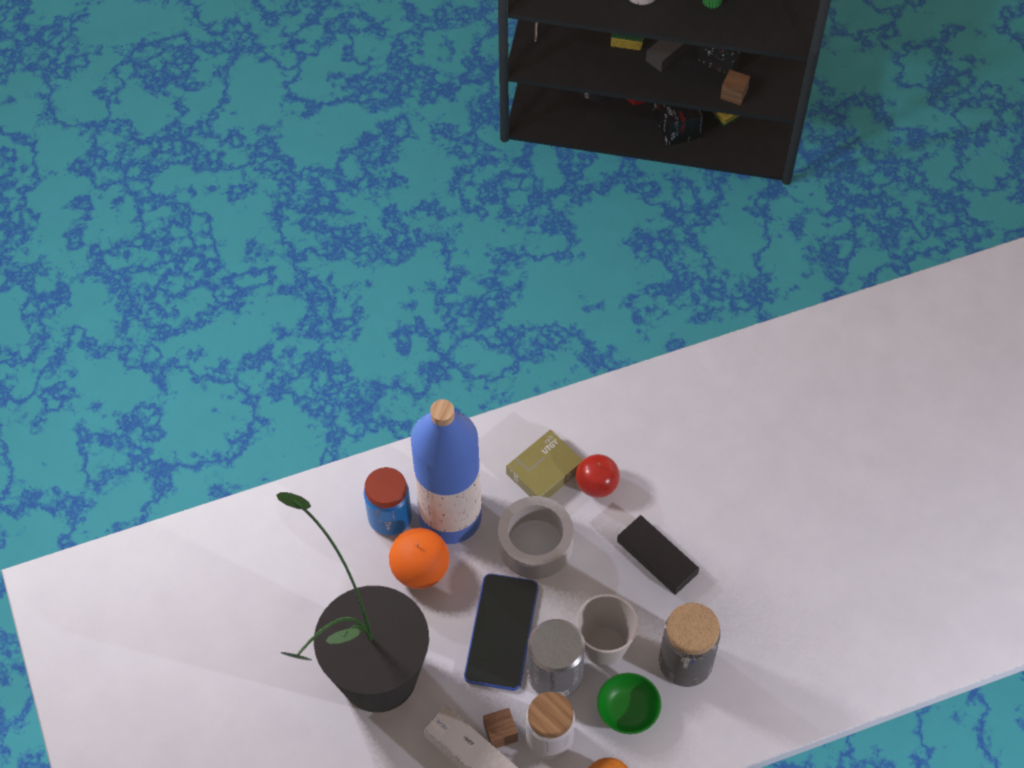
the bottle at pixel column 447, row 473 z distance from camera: 2.4 m.
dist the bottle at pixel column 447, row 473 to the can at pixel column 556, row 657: 0.3 m.
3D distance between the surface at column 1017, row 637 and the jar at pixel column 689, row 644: 0.5 m.
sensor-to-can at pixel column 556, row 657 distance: 2.3 m.
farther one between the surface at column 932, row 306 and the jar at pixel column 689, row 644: The surface at column 932, row 306.
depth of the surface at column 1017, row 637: 2.5 m.
